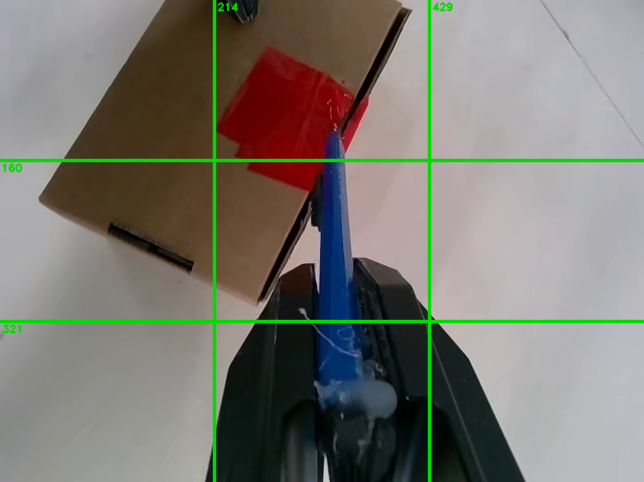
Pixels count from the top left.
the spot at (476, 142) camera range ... 9.2 in
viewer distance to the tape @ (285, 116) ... 5.7 in
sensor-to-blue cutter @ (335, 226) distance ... 3.5 in
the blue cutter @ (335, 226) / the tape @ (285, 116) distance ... 2.8 in
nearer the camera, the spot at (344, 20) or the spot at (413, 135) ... the spot at (344, 20)
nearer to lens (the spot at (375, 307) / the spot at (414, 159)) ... the spot at (375, 307)
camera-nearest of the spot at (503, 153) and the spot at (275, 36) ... the spot at (275, 36)
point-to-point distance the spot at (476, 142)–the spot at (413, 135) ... 1.5 in
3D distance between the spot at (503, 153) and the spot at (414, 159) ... 2.2 in
